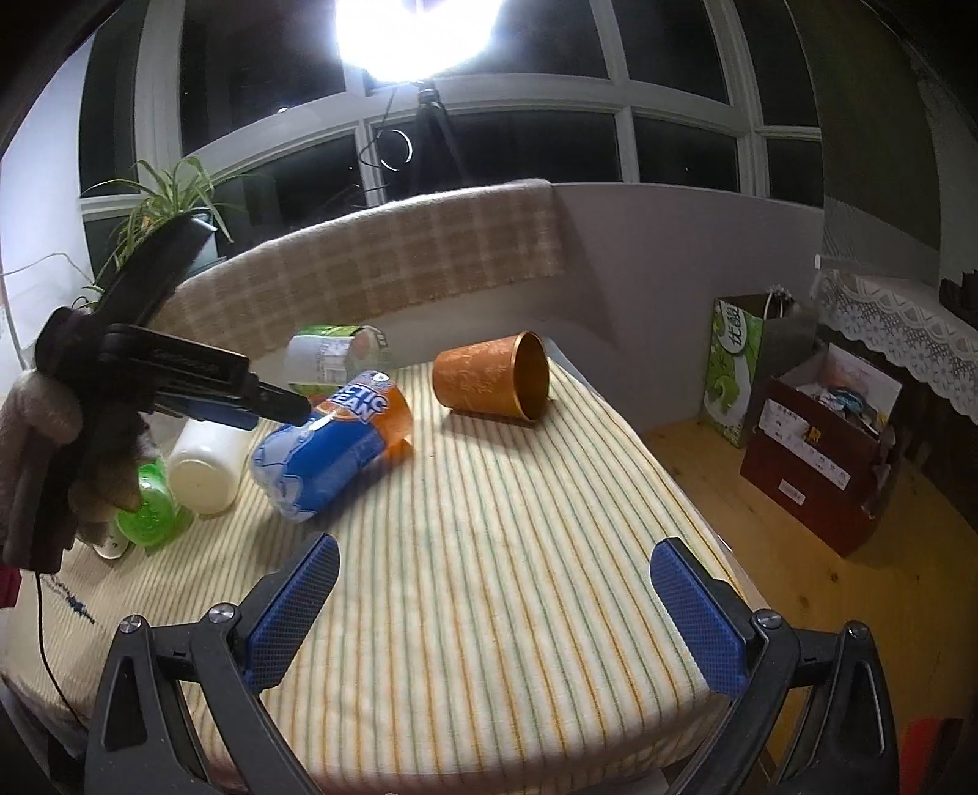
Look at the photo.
Okay, and how long is the orange patterned cup?
=> 4 in
I need to know which of the orange patterned cup and the striped table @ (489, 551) is farther from the camera.
=> The orange patterned cup
Before I pick it up, is the orange patterned cup wider than 1.6 in? True or false?
=> True
Between the checked cloth ledge @ (379, 269) and the striped table, how far is it?
=> 14 in
